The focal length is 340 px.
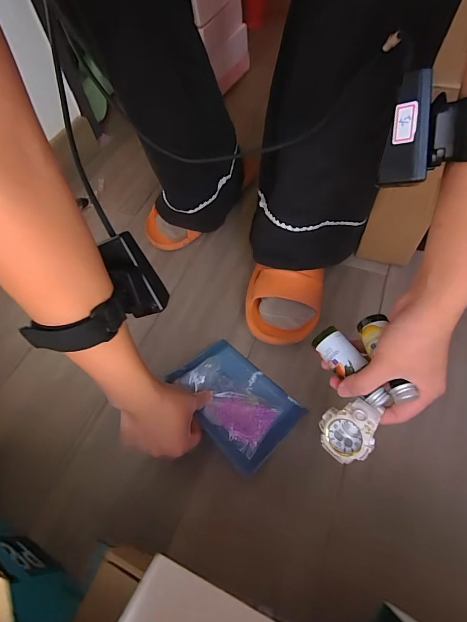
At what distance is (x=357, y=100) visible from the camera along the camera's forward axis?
1.041 feet

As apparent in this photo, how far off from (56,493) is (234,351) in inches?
10.27

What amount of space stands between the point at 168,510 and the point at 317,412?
0.202 m

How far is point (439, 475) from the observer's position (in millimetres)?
360

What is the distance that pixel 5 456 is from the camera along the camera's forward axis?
0.404 meters

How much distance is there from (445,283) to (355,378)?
0.319ft

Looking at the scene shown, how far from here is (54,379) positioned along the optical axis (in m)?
0.460

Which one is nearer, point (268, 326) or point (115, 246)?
point (115, 246)

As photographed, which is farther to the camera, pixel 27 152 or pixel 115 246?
pixel 115 246

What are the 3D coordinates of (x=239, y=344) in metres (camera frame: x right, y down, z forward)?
(0.009, 0.046, 0.466)

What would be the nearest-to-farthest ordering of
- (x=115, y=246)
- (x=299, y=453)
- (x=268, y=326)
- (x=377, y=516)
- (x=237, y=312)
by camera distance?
1. (x=115, y=246)
2. (x=377, y=516)
3. (x=299, y=453)
4. (x=268, y=326)
5. (x=237, y=312)

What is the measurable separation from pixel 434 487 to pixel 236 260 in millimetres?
389

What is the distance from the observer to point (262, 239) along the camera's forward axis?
436 mm

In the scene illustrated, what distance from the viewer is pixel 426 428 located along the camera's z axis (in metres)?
0.380

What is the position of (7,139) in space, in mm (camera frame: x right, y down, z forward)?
(-108, -81, 161)

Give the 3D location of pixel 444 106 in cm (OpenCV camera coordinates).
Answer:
(13.6, -13.2, 21.9)

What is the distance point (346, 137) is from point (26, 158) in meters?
0.291

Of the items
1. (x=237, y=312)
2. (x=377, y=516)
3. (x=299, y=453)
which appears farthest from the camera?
(x=237, y=312)

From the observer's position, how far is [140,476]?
38.6cm

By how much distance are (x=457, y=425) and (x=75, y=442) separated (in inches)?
17.65

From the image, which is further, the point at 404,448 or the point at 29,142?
the point at 404,448

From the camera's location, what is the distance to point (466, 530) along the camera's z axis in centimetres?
33.4

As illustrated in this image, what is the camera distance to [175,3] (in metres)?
0.367
